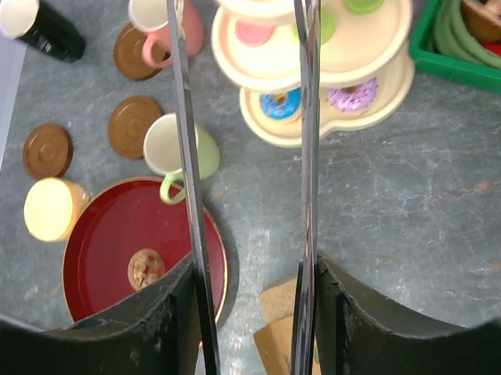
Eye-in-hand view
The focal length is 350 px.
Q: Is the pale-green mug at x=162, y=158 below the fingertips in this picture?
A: No.
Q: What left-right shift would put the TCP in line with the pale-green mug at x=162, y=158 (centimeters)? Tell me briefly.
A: 13.4 cm to the left, approximately.
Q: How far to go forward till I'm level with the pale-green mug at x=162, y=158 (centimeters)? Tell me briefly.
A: It's 29.4 cm.
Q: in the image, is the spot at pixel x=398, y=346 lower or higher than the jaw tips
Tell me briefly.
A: In the image, the spot at pixel x=398, y=346 appears lower than the jaw tips.
